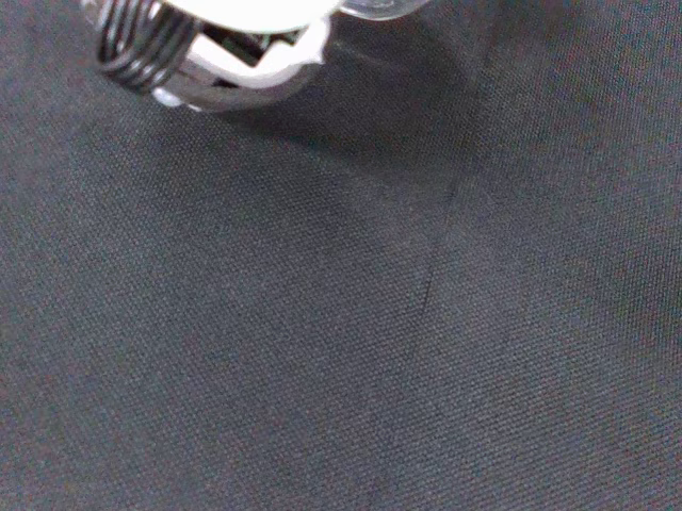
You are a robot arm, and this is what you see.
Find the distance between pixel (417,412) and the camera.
112 mm
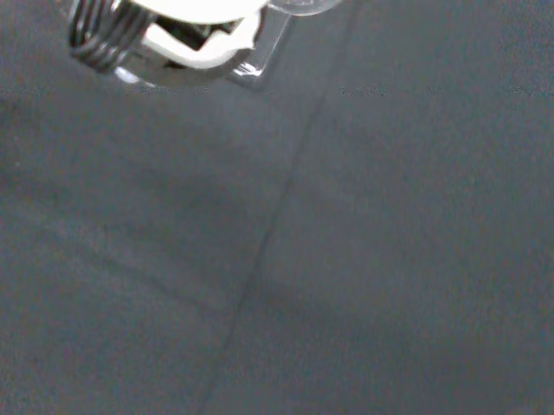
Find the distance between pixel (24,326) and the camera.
273 mm
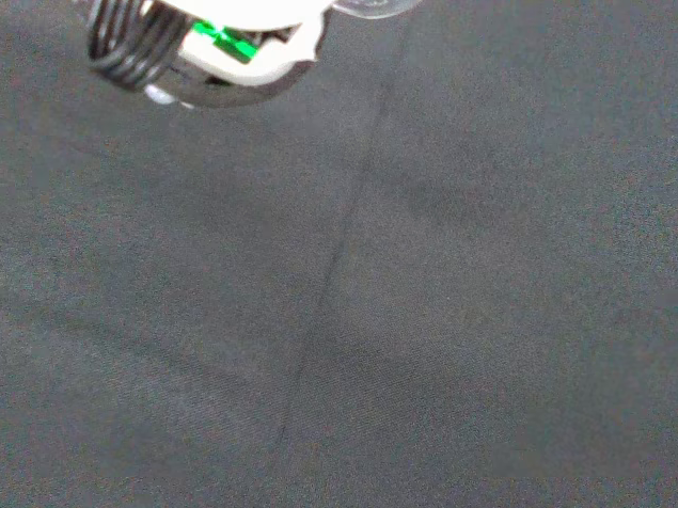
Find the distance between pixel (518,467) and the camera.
232 mm
